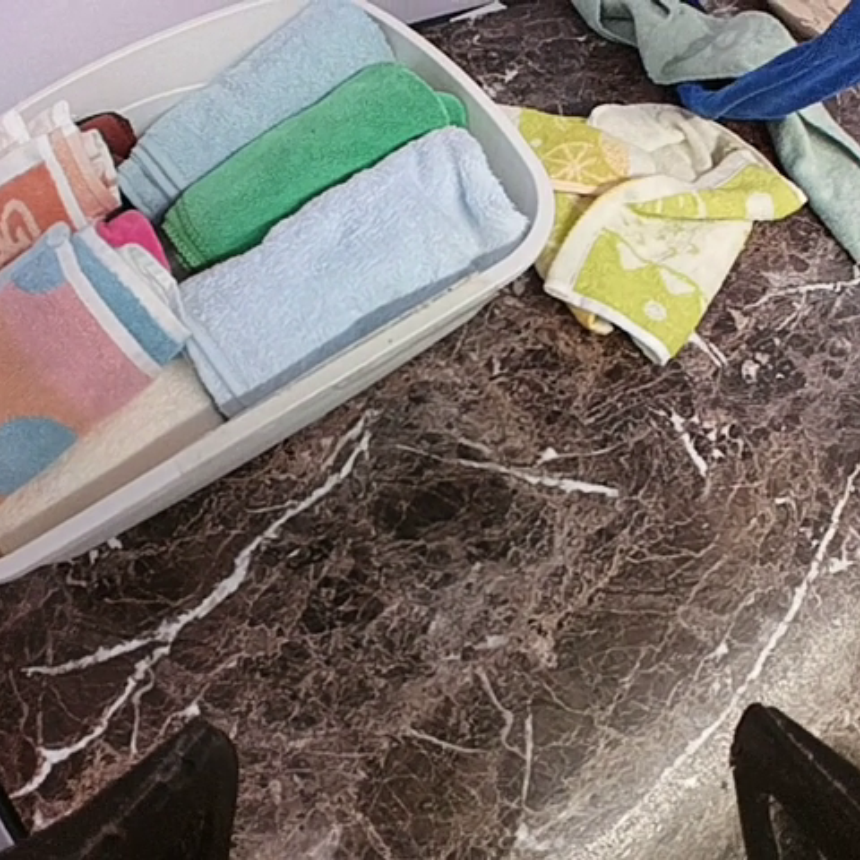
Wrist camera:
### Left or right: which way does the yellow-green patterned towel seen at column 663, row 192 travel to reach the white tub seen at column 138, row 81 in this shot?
Left

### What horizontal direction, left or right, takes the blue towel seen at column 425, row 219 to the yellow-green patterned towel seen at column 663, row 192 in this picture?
Right

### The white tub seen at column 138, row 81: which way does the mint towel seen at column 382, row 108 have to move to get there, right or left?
Left

